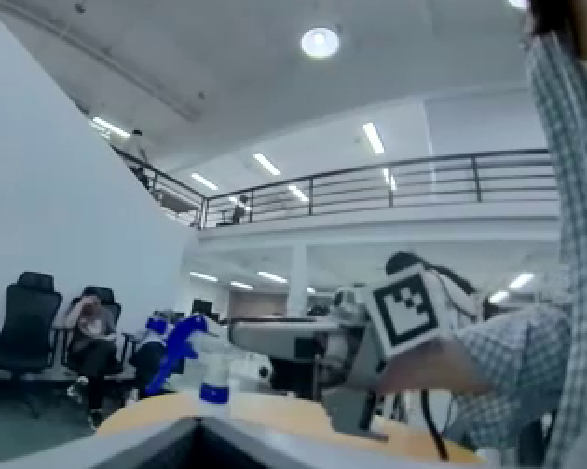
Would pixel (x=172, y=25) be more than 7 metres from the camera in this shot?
Nope

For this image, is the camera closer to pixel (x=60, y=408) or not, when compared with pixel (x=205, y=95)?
Yep

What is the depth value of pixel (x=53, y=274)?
Somewhere near 1.68 metres.

